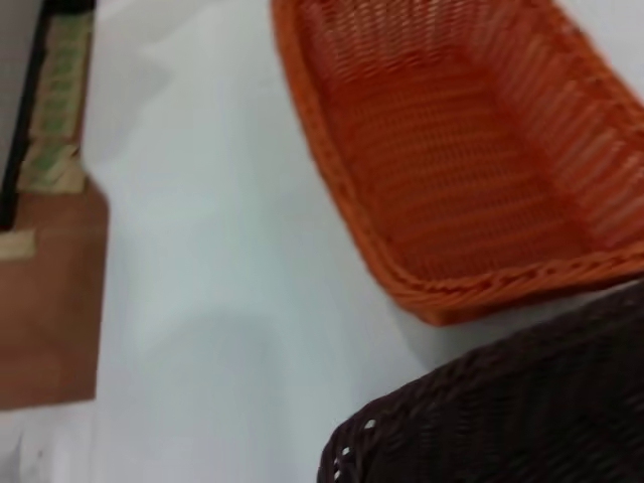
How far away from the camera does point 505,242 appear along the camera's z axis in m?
0.414

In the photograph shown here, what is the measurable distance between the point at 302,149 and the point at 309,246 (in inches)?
3.56

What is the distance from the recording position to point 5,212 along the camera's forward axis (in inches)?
53.05

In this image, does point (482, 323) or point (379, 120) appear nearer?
point (482, 323)

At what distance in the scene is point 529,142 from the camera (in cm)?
46.3

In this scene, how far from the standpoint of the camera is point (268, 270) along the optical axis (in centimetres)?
40.9

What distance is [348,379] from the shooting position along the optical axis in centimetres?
36.6

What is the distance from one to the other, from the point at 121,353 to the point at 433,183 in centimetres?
24.1

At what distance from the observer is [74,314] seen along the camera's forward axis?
121.7 centimetres

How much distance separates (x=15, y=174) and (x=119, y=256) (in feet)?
3.783

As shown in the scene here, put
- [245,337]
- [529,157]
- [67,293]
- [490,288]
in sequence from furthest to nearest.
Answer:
[67,293] > [529,157] > [245,337] > [490,288]

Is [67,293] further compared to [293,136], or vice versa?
[67,293]

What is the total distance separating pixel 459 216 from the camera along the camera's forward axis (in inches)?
16.77

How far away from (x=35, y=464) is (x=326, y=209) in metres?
0.656

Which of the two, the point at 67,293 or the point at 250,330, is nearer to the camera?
the point at 250,330

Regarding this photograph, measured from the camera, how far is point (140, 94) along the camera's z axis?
1.653 feet

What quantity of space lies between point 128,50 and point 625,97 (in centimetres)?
39.7

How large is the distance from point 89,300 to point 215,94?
2.824 feet

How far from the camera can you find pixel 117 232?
426 mm

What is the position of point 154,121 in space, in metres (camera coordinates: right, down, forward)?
(-0.139, -0.097, 0.487)

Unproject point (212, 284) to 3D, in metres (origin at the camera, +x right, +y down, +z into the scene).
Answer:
(-0.077, 0.027, 0.403)

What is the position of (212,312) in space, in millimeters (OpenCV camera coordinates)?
(-75, 45, 392)

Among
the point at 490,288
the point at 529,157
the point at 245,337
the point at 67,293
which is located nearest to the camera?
the point at 490,288
